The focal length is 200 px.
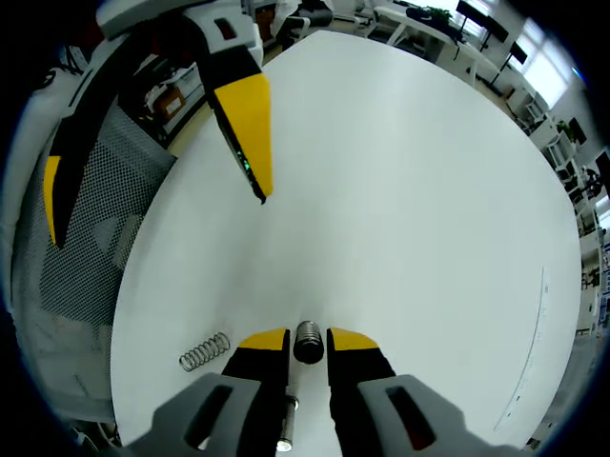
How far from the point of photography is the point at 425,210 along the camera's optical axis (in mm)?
175

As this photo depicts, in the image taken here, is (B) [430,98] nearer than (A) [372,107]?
No

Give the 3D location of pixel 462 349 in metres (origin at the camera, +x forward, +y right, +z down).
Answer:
(0.136, 0.159, 0.117)

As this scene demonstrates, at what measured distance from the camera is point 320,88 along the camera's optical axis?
222 millimetres

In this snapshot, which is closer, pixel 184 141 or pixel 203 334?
pixel 203 334

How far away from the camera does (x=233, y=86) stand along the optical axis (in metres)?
0.05

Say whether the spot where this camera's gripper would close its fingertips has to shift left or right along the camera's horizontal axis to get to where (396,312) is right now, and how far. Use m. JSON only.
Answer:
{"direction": "right", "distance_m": 0.070}

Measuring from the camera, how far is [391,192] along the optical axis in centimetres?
17.8

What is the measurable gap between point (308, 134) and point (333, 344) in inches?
7.62

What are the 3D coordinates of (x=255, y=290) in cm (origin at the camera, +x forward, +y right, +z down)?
(15.2, -4.2, 4.4)

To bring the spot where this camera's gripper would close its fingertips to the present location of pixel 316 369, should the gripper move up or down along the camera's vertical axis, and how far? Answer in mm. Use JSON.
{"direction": "down", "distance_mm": 45}

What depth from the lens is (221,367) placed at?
13.2 cm

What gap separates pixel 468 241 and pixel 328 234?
157 mm

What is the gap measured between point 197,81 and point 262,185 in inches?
70.16

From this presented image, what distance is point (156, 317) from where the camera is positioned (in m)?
0.14

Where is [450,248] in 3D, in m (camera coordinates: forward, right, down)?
(0.165, 0.141, 0.012)

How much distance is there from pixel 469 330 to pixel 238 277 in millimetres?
233

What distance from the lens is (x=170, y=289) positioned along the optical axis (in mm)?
148

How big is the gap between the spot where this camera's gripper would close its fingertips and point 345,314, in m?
0.03

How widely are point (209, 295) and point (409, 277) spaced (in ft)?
0.56

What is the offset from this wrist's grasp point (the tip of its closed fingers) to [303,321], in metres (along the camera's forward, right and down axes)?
(0.019, -0.008, 0.004)

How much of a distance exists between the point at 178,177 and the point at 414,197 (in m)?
0.25

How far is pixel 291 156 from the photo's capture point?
0.612ft

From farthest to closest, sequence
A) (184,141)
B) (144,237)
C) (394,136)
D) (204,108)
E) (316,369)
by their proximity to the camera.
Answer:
(204,108) > (184,141) > (394,136) > (144,237) > (316,369)

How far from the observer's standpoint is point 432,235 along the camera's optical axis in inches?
6.61

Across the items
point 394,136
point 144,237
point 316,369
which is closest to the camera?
point 316,369
